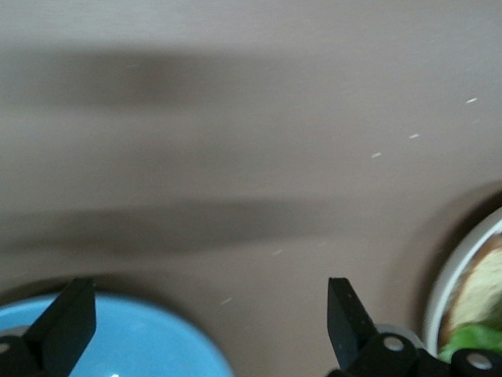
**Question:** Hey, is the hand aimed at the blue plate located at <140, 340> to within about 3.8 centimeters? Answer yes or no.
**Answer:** No.

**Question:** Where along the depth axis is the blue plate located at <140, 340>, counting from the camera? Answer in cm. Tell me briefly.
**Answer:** Estimated at 23.4 centimeters.

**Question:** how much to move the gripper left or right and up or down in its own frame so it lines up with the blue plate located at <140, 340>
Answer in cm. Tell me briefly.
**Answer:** It's 4.8 centimeters left and 6.5 centimeters down.

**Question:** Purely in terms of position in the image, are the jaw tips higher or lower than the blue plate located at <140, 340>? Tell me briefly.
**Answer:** The jaw tips are higher in the image.

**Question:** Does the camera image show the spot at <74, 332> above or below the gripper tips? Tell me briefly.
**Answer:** In the camera image, the spot at <74, 332> is below the gripper tips.

